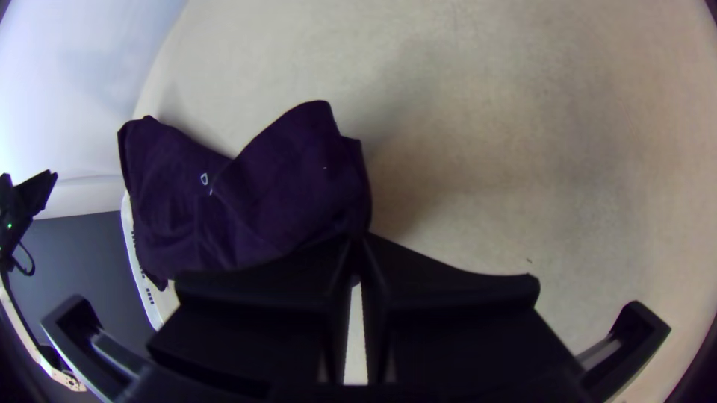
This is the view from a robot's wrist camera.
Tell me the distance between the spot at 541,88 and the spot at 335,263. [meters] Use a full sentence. The vector from the spot at 541,88 to the spot at 335,263 has a length of 0.117 meters.
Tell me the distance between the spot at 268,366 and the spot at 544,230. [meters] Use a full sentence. The vector from the spot at 268,366 to the spot at 544,230 has a length of 0.124 meters.
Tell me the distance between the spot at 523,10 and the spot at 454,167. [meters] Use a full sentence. The vector from the spot at 523,10 to the spot at 454,167 has a length of 0.095 meters.
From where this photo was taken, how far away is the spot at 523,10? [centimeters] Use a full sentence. From the viewpoint of this photo, the spot at 523,10 is 9.4 centimeters away.
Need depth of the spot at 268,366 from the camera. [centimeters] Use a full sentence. The camera sees the spot at 268,366 at a depth of 2.8 centimeters.
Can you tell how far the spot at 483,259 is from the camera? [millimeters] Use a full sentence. Seen from the camera, the spot at 483,259 lies at a depth of 114 millimeters.
